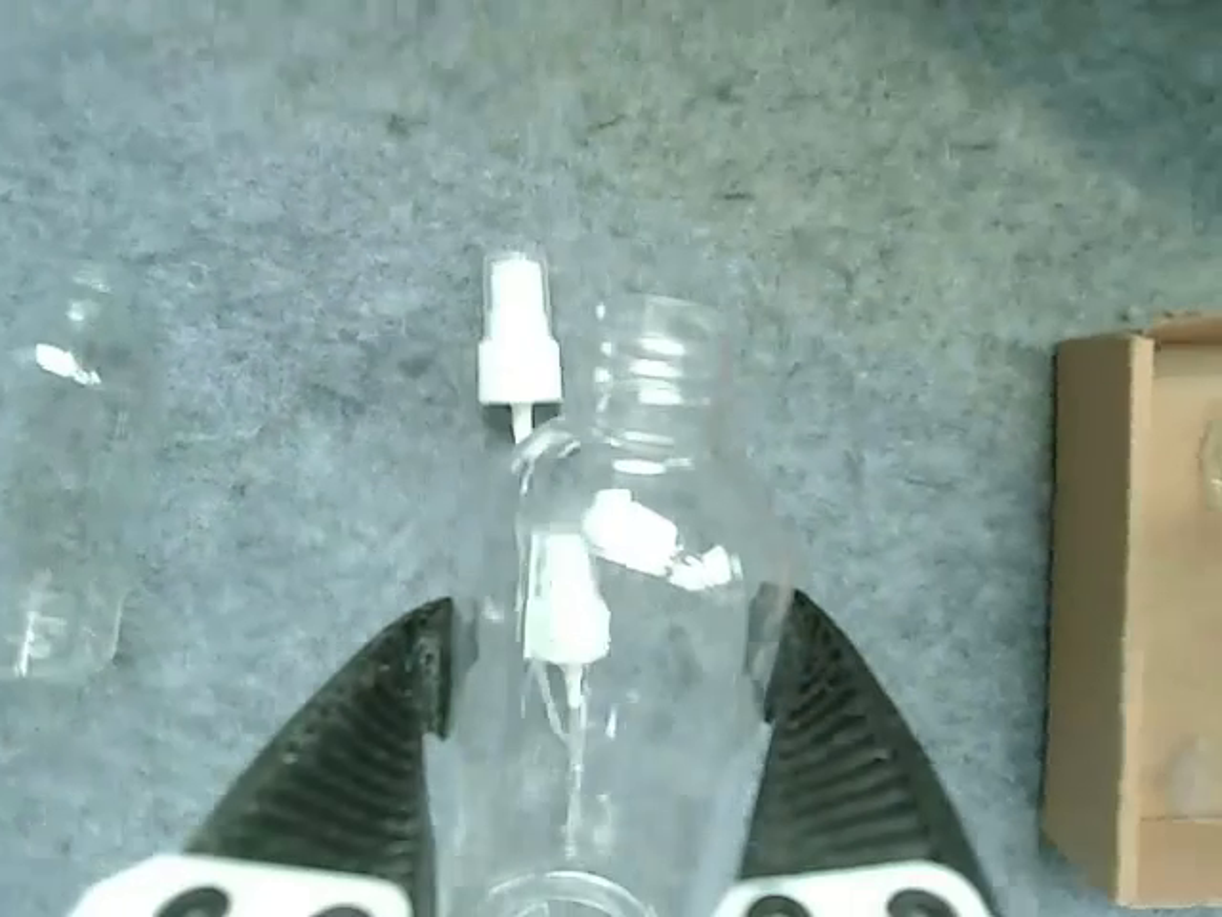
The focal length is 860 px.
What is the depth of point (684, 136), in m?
0.242
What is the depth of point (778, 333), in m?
0.247
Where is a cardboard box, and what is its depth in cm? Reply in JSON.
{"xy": [1135, 677], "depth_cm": 21.7}
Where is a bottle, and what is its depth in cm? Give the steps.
Pixel: (79, 383)
Edges: (79, 266), (79, 681)
Apparent size = 681 - 266 = 415 px
Physical size ≈ 12.1 cm
Depth = focal length · physical size / apparent size = 860 · 12.1 / 415 = 25.1 cm
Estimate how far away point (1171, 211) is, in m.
0.245
